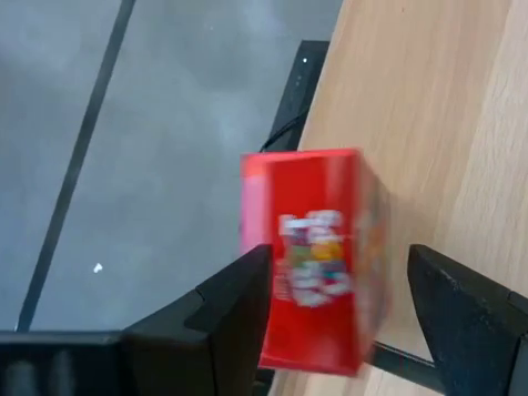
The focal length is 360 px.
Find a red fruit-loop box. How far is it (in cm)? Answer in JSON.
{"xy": [314, 195], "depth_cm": 10.9}
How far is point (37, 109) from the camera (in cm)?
167.3
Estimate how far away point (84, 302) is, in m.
1.483
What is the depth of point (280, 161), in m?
0.114
